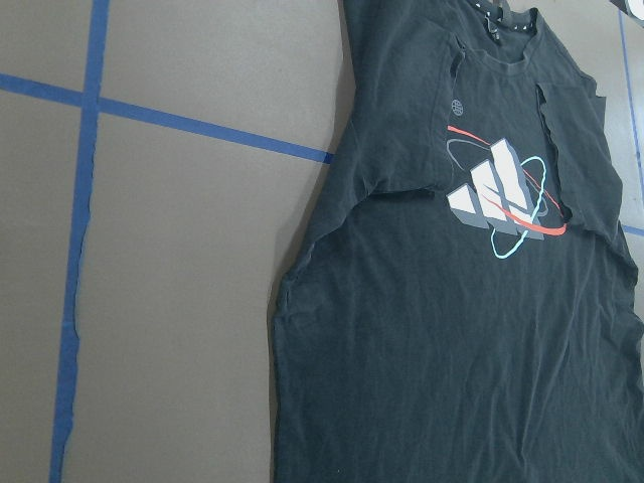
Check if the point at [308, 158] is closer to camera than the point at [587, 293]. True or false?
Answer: True
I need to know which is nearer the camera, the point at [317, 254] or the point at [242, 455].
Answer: The point at [242, 455]
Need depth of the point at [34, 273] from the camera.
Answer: Around 26.1 cm
